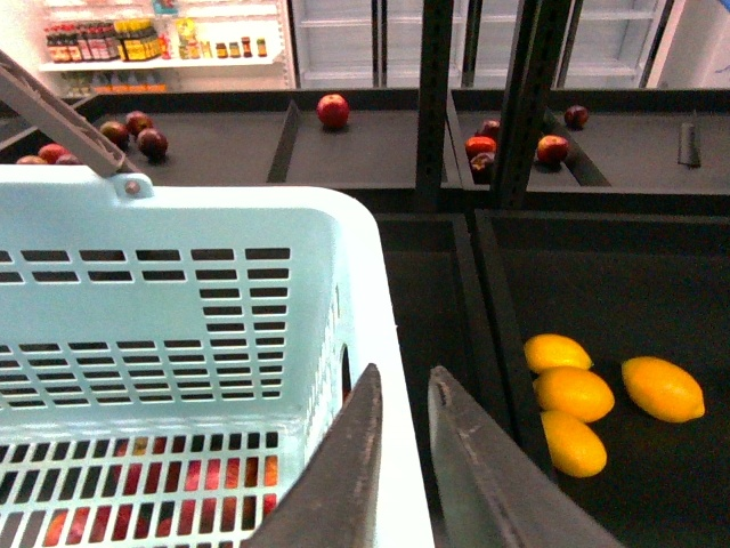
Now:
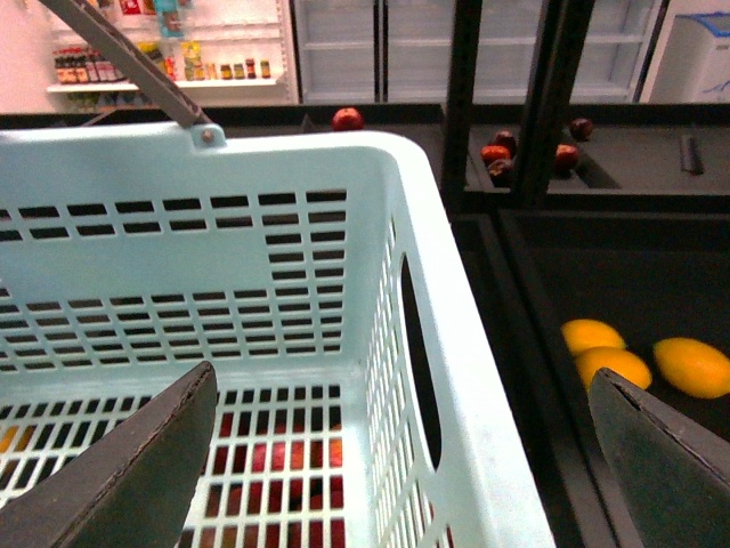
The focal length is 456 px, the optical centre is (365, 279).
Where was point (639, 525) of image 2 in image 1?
on the gripper
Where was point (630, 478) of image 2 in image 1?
on the gripper
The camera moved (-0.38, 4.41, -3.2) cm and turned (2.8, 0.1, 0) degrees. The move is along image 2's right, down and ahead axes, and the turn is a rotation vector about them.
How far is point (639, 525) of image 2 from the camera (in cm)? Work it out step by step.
In image 1: it moves with the camera, so can't triangulate
Depth by eye ≈ 8.6 cm
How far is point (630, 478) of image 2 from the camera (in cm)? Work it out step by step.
In image 1: it moves with the camera, so can't triangulate
Depth by eye ≈ 8.8 cm
